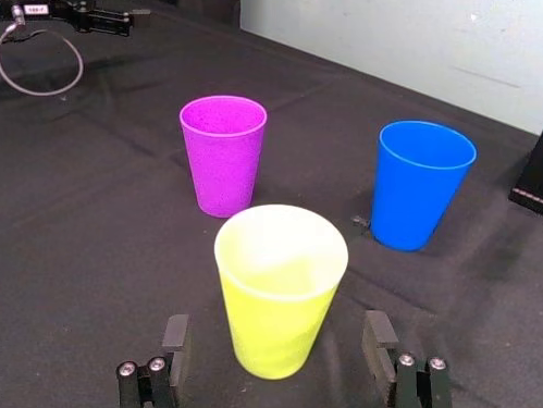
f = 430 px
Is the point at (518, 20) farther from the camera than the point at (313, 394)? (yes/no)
Yes
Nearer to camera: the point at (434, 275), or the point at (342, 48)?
The point at (434, 275)
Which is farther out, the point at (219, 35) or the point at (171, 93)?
The point at (219, 35)
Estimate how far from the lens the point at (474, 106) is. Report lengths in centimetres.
Around 78 cm
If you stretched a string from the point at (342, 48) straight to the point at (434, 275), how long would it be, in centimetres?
Around 73 cm
